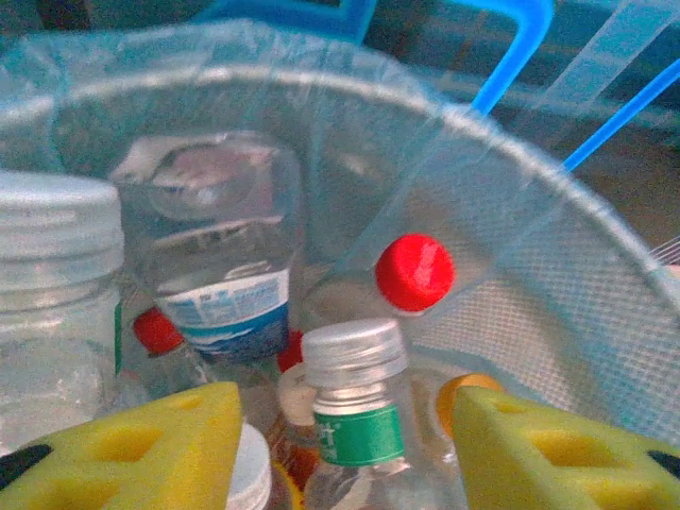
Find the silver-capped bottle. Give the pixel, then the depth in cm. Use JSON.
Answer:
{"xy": [352, 361], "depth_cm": 14.3}

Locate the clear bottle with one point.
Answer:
(213, 223)

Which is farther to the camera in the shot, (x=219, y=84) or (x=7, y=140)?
(x=219, y=84)

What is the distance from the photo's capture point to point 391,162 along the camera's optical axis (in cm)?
13.9

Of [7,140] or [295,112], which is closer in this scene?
[7,140]

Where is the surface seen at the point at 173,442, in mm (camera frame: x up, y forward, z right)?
(-30, 65, -26)

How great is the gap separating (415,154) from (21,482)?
0.124m

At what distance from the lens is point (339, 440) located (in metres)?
0.139

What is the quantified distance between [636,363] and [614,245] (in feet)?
0.133

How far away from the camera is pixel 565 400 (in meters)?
0.157

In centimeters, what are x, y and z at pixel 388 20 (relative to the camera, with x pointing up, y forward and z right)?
(12.0, 21.1, 2.5)

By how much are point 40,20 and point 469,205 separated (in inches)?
8.20

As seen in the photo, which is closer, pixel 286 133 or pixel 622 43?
pixel 286 133

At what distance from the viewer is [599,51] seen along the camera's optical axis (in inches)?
9.63

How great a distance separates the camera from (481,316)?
17.2 cm

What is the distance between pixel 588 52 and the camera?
244mm

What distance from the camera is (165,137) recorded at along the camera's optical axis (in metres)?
0.121

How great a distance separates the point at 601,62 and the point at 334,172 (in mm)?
215

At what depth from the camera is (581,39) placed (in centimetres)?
23.6
